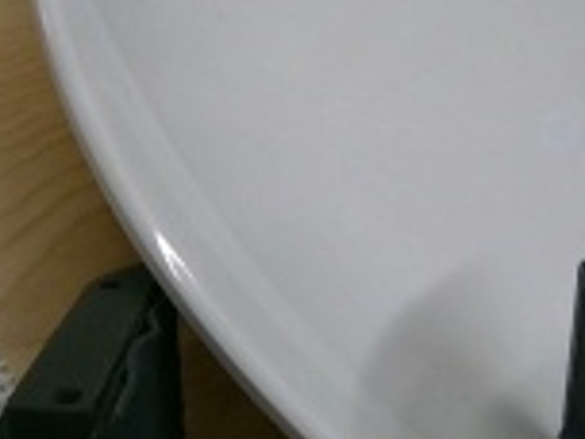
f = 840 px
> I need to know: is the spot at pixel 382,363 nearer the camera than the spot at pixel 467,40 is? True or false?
True
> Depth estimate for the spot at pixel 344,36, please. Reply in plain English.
Measured from the camera, the spot at pixel 344,36 is 143 mm away.
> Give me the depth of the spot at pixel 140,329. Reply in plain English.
The picture puts the spot at pixel 140,329 at a depth of 80 mm.
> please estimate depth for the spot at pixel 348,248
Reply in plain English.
The depth of the spot at pixel 348,248 is 111 mm.
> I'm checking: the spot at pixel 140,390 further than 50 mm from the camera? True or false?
True
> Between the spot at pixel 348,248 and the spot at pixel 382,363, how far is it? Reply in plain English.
Measured in 3D, the distance from the spot at pixel 382,363 to the spot at pixel 348,248 is 18 mm.
